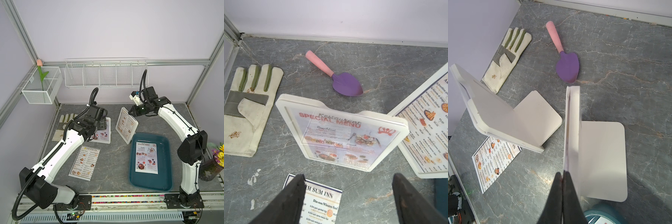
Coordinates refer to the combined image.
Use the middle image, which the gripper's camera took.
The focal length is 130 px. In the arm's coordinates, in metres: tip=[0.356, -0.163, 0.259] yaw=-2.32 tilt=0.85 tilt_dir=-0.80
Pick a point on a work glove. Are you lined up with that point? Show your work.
Work glove: pixel (246, 108)
Going straight down, the gripper lands at: (340, 169)
Gap right in the picture ≈ -0.271 m
Gap up in the picture ≈ 0.152 m
Picture right, in the arm's axes = (cos(yaw), sin(yaw)) = (cos(-2.32), sin(-2.32)) = (-0.681, -0.732)
Picture up, in the arm's axes = (-sin(yaw), cos(yaw)) = (0.732, -0.681)
Move = gap right · picture right + gap up · picture up = -0.271 · (-0.681, -0.732) + 0.152 · (0.732, -0.681) = (0.296, 0.095) m
New position = tip + move = (0.356, -0.163) + (0.296, 0.095) = (0.652, -0.068) m
Length of the move = √(0.296² + 0.095²) = 0.311 m
Lined up (within 0.02 m)? 0.311 ≥ 0.02, so no
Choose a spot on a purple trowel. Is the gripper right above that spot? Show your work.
Purple trowel: pixel (340, 79)
Going straight down, the gripper lands at: (340, 169)
Gap right in the picture ≈ -0.004 m
Gap up in the picture ≈ 0.245 m
Picture right, in the arm's axes = (cos(yaw), sin(yaw)) = (cos(-2.32), sin(-2.32)) = (-0.681, -0.732)
Picture up, in the arm's axes = (-sin(yaw), cos(yaw)) = (0.732, -0.681)
Move = gap right · picture right + gap up · picture up = -0.004 · (-0.681, -0.732) + 0.245 · (0.732, -0.681) = (0.182, -0.164) m
New position = tip + move = (0.356, -0.163) + (0.182, -0.164) = (0.538, -0.327) m
Length of the move = √(0.182² + (-0.164)²) = 0.245 m
Lined up (within 0.02 m)? 0.245 ≥ 0.02, so no
